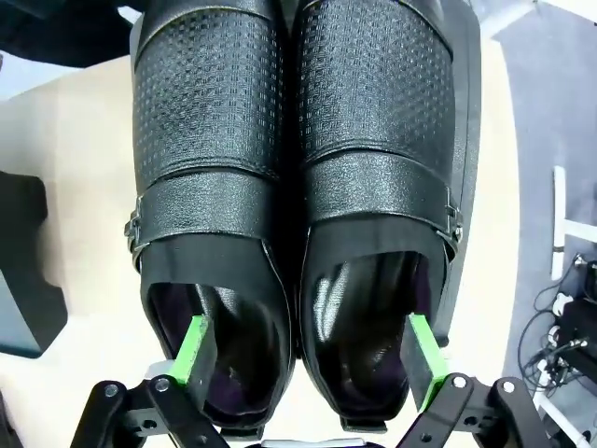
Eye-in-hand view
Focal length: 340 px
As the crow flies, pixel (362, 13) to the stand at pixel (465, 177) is 4.8 inches.
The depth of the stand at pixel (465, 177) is 7.7 inches.
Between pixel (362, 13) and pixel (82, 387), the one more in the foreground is pixel (362, 13).
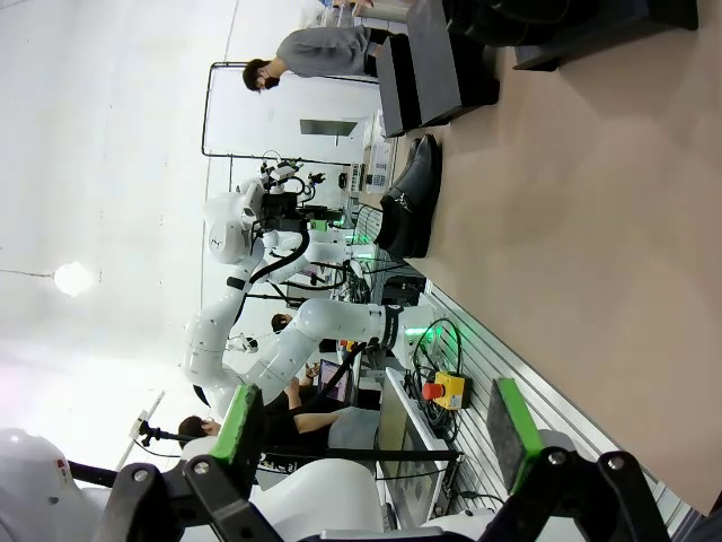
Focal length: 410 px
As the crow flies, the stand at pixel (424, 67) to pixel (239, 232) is 22.0 inches.
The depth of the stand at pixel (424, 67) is 27.1 inches.
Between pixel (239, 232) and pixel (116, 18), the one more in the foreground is pixel (239, 232).
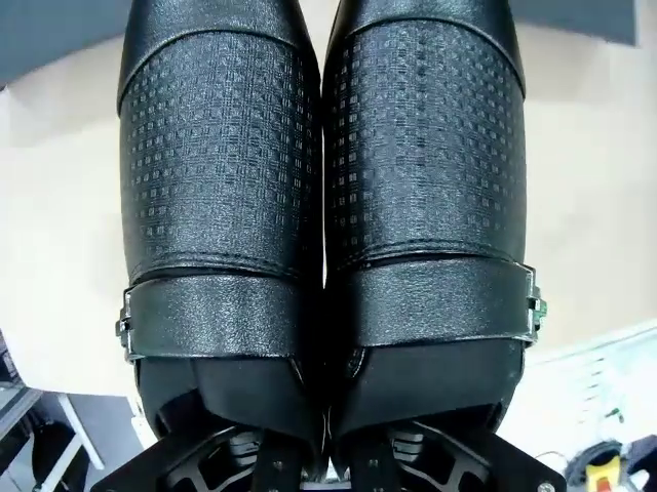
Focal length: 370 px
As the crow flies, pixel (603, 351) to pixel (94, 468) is 93.5 inches.
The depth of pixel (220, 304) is 3.5 inches.
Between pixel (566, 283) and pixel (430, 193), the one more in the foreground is pixel (430, 193).
